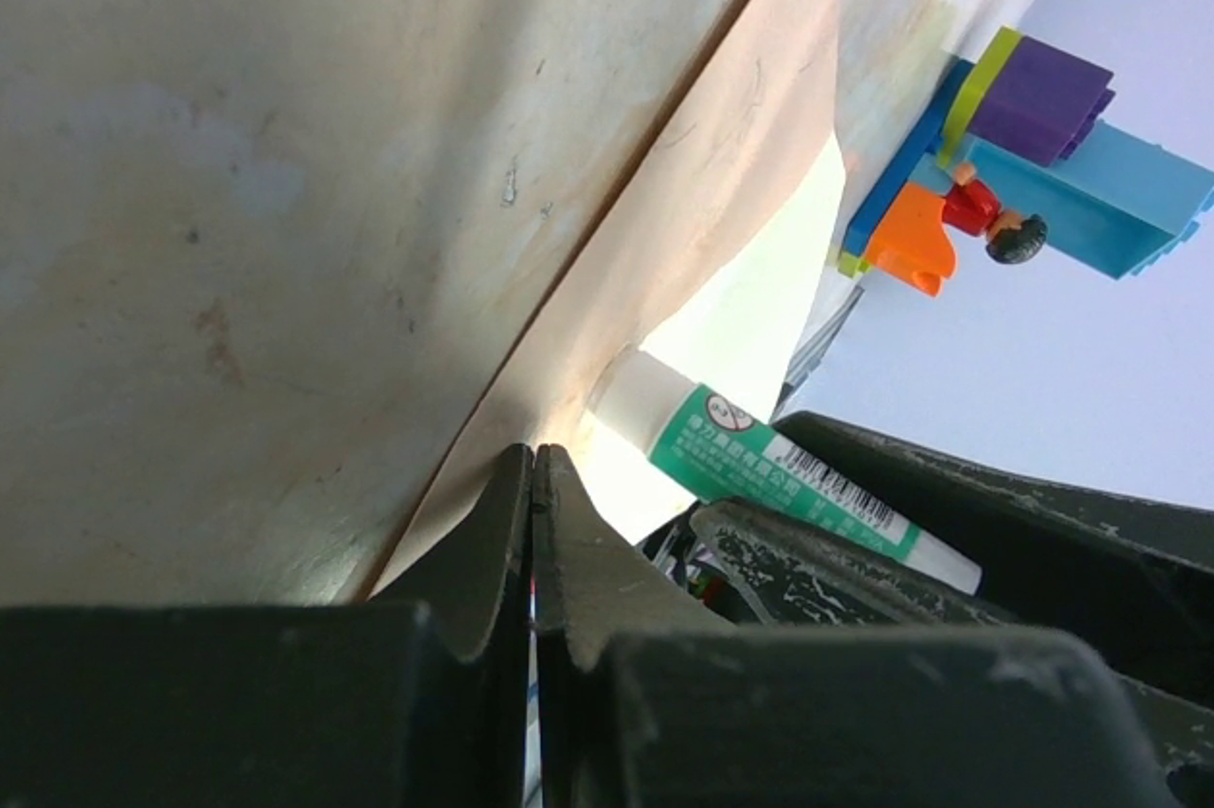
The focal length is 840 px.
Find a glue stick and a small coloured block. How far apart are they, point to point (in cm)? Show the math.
Glue stick: at (709, 444), depth: about 15.6 cm
Small coloured block: at (971, 97), depth: about 35.4 cm
Difference across the image: about 20.1 cm
Depth difference = 35.4 - 15.6 = 19.8 cm
Straight-line distance = sqrt(difference across the image^2 + depth difference^2) = sqrt(20.1^2 + 19.8^2) = 28.2 cm
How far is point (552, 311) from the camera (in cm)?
12.4
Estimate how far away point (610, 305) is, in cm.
14.4
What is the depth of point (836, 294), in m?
0.52
